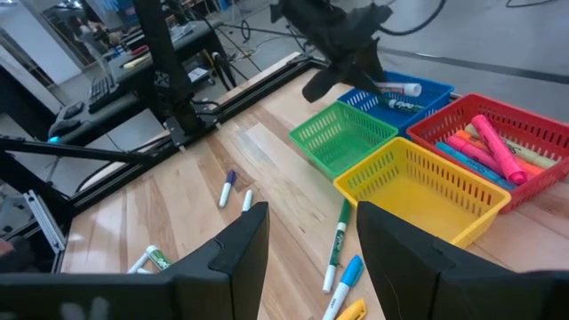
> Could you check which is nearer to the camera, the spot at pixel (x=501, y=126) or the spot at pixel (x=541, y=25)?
The spot at pixel (x=501, y=126).
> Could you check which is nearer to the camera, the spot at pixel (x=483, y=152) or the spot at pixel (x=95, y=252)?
The spot at pixel (x=483, y=152).
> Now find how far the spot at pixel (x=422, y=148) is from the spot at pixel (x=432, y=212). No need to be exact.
3 inches.
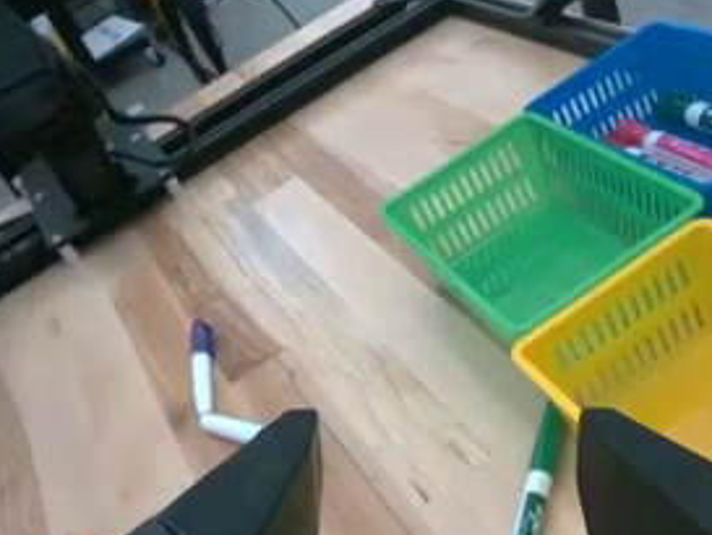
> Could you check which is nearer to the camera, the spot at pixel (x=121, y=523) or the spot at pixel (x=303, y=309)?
The spot at pixel (x=121, y=523).
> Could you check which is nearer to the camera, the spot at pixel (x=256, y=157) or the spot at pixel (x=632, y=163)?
The spot at pixel (x=632, y=163).
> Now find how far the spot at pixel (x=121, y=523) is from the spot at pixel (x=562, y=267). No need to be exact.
11 inches.
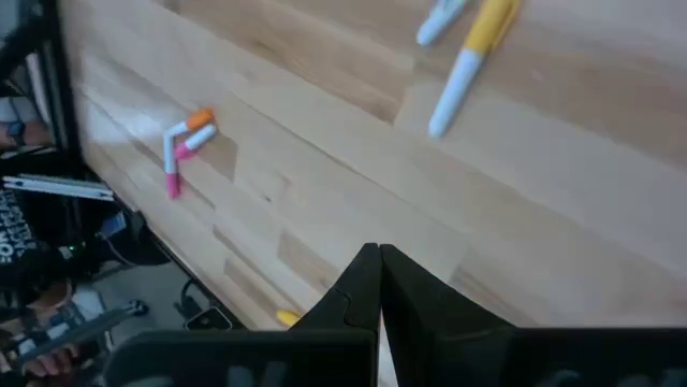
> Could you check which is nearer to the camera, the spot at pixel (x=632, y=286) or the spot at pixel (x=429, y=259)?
The spot at pixel (x=632, y=286).
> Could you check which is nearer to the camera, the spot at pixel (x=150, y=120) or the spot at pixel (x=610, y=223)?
The spot at pixel (x=610, y=223).
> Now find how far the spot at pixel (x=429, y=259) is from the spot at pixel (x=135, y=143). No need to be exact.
17 inches.
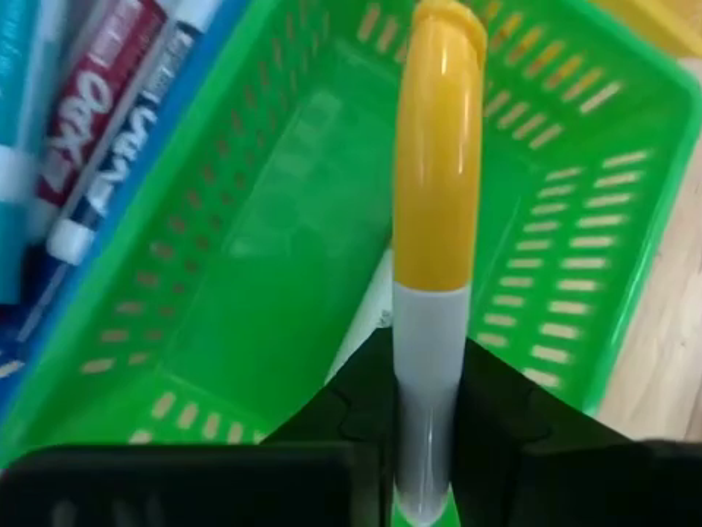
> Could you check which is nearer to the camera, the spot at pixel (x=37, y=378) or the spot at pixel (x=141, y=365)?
The spot at pixel (x=37, y=378).
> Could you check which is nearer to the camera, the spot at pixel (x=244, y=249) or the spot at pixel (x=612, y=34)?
The spot at pixel (x=612, y=34).
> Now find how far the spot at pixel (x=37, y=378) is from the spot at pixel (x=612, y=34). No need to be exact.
6 inches.
